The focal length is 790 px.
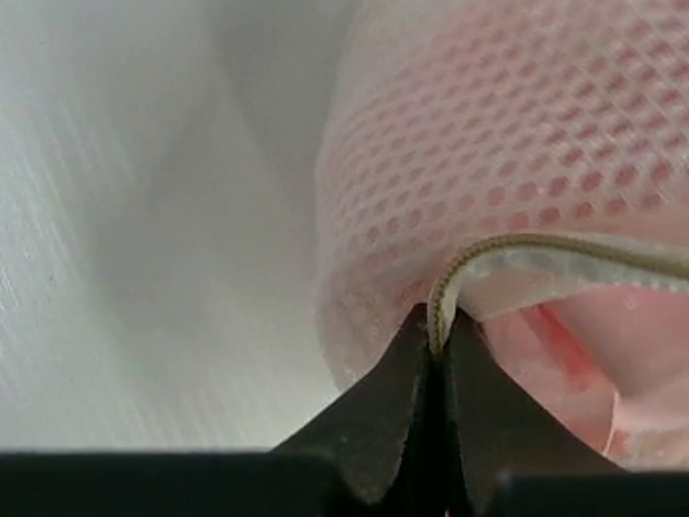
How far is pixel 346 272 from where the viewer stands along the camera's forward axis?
15.0 centimetres

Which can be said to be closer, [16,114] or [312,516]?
[312,516]

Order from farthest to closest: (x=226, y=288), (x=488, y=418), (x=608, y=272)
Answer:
(x=226, y=288) > (x=608, y=272) > (x=488, y=418)

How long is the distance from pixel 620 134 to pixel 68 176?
0.141 meters

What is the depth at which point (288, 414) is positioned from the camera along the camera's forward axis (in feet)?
0.781

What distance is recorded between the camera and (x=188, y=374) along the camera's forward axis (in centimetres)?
22.5

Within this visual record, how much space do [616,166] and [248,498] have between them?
106 millimetres

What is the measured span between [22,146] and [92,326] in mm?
49

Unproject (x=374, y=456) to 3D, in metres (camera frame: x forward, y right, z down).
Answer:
(0.081, 0.003, 0.020)

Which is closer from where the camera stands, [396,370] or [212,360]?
[396,370]

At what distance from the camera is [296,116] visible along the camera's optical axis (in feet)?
0.747

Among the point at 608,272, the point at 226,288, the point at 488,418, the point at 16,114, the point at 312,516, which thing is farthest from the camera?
the point at 226,288

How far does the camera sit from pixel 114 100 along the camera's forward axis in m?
0.210

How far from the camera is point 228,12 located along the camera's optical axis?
21.7 cm

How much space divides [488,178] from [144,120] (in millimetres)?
112

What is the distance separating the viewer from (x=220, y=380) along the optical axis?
0.229m

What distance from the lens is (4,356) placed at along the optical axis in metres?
0.208

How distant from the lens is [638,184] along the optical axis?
0.404ft

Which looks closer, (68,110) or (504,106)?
(504,106)

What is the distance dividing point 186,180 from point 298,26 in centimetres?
5.4

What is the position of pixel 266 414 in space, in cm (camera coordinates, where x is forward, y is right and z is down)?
(23.5, -2.2, 4.5)

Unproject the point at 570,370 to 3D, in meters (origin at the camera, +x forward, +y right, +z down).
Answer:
(0.148, 0.043, 0.022)

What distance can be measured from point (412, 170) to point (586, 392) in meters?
0.054
